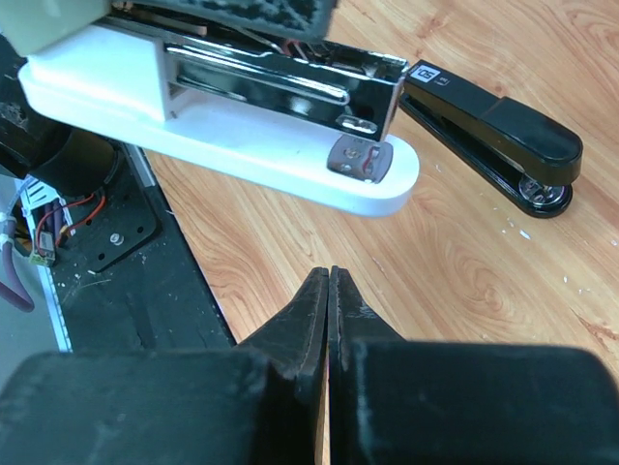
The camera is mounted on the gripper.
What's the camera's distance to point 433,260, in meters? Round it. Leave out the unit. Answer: 0.29
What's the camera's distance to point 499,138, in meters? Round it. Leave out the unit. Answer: 0.26
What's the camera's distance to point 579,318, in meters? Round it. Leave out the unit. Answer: 0.25
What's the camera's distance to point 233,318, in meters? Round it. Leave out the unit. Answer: 0.32
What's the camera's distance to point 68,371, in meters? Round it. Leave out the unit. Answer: 0.03
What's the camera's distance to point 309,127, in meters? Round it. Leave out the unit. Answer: 0.10
